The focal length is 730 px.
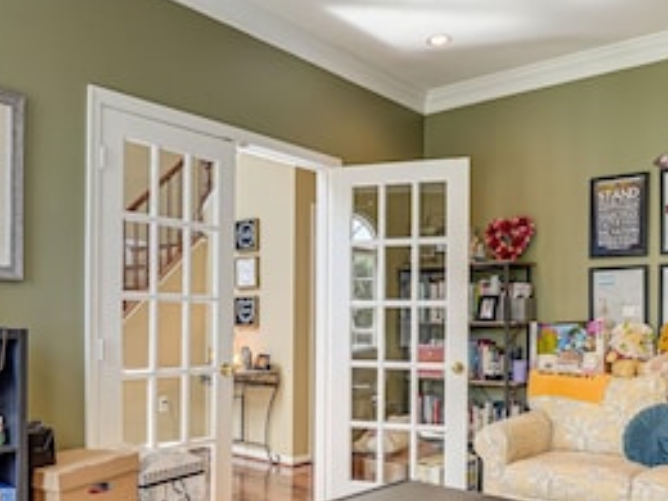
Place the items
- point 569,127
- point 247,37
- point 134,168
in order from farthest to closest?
point 569,127
point 247,37
point 134,168

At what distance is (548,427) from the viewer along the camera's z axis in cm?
397

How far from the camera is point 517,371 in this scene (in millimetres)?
4544

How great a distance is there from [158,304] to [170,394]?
428 mm

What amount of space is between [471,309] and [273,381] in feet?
6.35

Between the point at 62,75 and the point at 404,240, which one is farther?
the point at 404,240

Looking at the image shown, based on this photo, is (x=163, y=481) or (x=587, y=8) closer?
(x=163, y=481)

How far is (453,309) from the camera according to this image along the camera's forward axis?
4213 millimetres

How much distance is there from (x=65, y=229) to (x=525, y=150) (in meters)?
3.05

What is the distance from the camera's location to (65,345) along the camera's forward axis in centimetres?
285

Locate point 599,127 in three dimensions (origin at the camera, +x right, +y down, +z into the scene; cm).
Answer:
(158, -71, 457)

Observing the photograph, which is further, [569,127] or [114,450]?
[569,127]

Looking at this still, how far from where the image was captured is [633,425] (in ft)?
11.9

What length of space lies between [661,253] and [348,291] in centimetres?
179

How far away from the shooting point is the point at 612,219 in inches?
175

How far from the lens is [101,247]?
3.01 m

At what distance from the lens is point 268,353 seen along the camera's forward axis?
618cm

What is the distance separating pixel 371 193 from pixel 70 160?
199 cm

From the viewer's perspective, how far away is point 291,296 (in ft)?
19.8

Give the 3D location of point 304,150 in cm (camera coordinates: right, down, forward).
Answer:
(-18, -54, 419)

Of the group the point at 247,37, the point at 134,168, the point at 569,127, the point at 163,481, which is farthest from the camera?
the point at 569,127

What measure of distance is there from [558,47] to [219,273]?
8.01 ft

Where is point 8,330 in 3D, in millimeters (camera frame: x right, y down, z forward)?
(-1064, 265, 2292)
